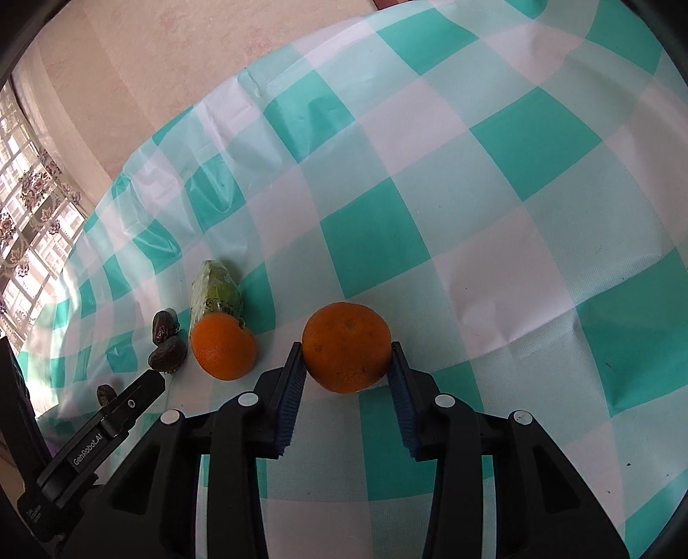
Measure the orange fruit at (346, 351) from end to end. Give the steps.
Real span: about 3.9 cm
Endpoints: (346, 302), (346, 392)
Span in the image = 392 - 302 = 90 px
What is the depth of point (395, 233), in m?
0.14
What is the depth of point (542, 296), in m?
0.09
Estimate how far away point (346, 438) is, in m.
0.11
